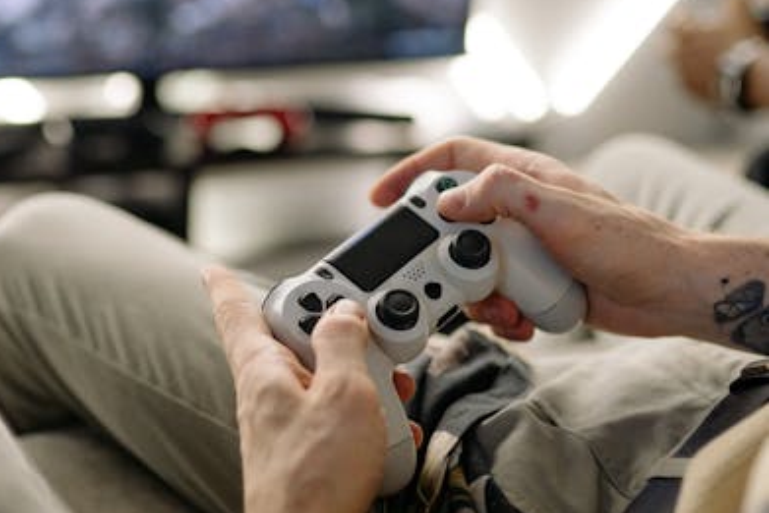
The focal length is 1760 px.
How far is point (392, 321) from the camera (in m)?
0.877
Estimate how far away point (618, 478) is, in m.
0.847
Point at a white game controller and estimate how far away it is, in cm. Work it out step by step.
Position in the image: (421, 291)
Edge pixels: (284, 342), (539, 244)
Span in the image = √((539 - 284)² + (342 - 244)²) = 273 px
Actual span ≈ 14.2 cm
Distance from the camera = focal length × actual span / span in the image = 1760 × 14.2 / 273 = 91.5 cm
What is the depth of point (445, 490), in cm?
85.2
